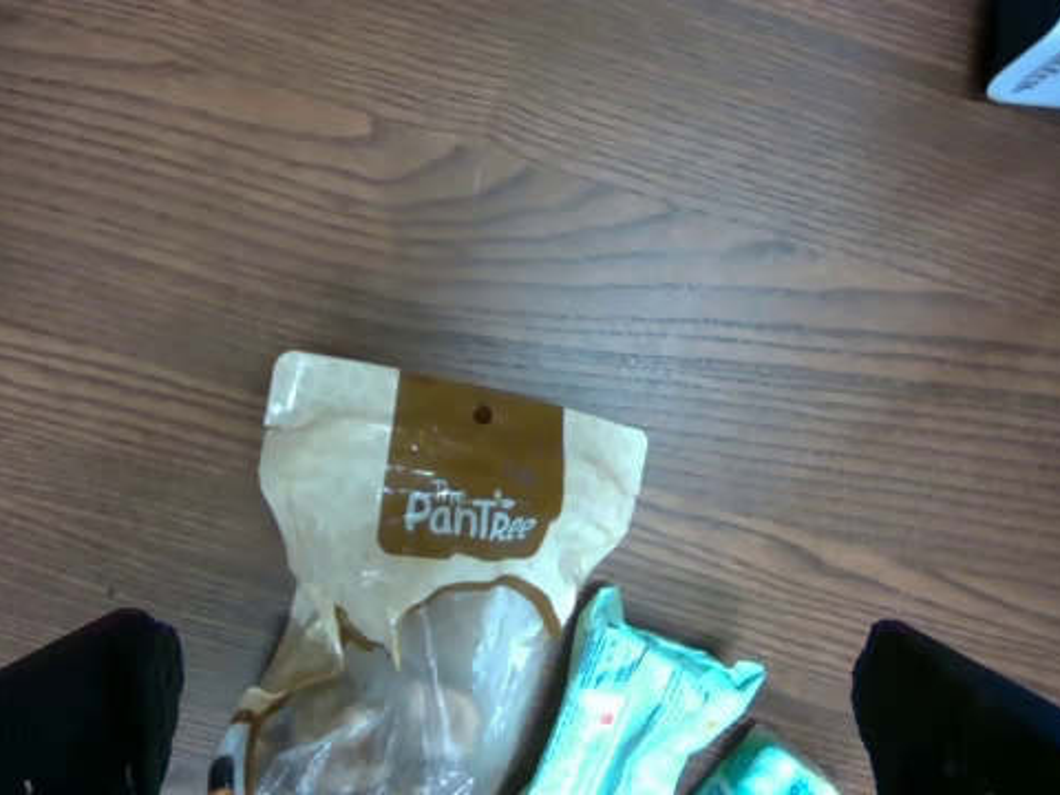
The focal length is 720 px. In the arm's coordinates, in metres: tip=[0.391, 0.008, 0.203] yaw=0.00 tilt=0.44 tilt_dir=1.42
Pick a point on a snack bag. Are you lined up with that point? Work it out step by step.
Snack bag: pixel (442, 497)
Spot straight below the gripper: (473, 486)
Gap right in the image ≈ -0.011 m
Gap up in the image ≈ -0.003 m
Image right, in the arm's axes = (cos(yaw), sin(yaw)) = (cos(0.00), sin(0.00)) = (1.000, 0.000)
Image up, in the arm's axes = (-sin(yaw), cos(yaw)) = (0.000, 1.000)
Move = gap right × image right + gap up × image up = -0.011 × (1.000, 0.000) + (-0.003) × (0.000, 1.000) = (-0.011, -0.003) m
New position = tip + move = (0.391, 0.008) + (-0.011, -0.003) = (0.380, 0.005) m
Length of the move = √((-0.011)² + (-0.003)²) = 0.011 m
Lined up (within 0.02 m)? 0.011 < 0.02, so yes
